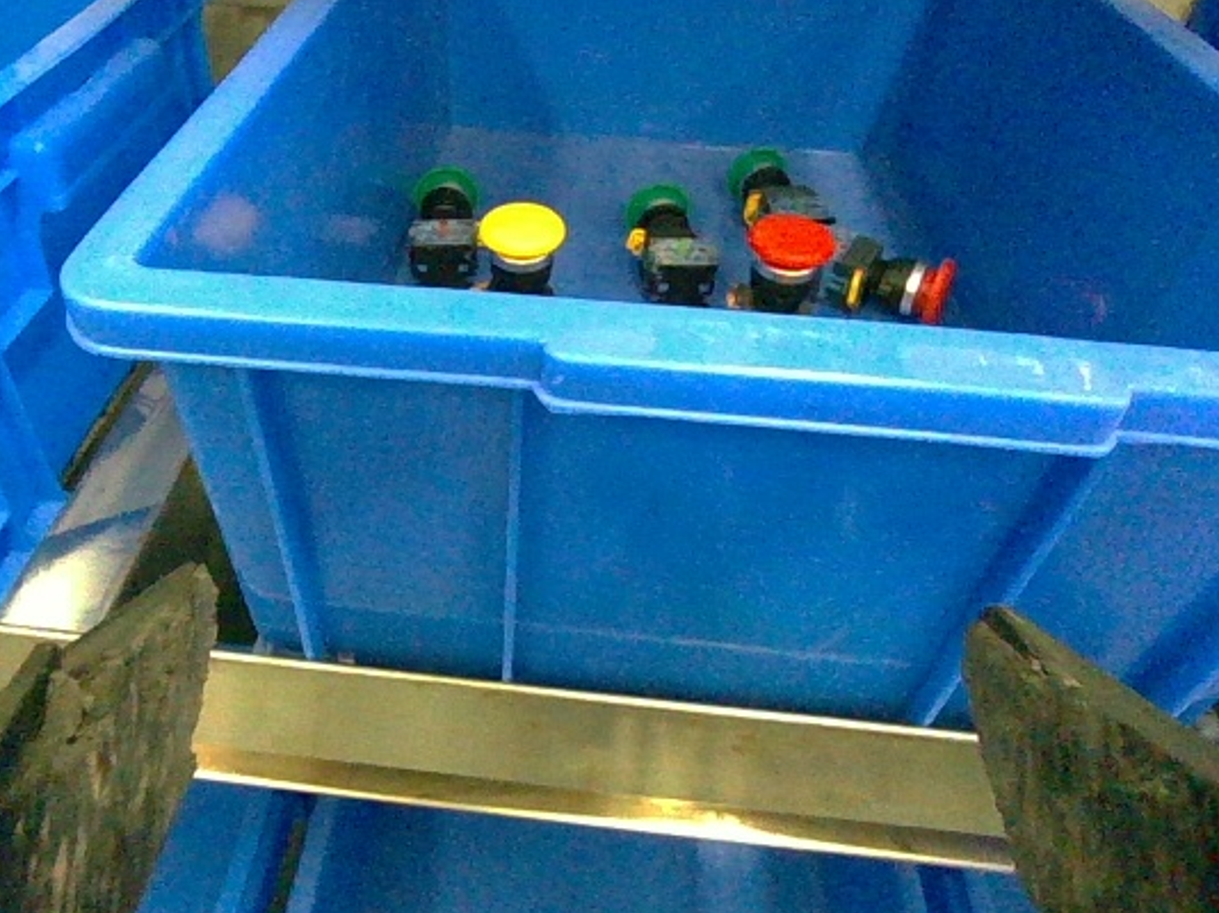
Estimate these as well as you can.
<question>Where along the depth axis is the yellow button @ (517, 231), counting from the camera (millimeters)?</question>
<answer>443 mm</answer>
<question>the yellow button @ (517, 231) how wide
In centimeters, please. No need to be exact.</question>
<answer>4 cm</answer>
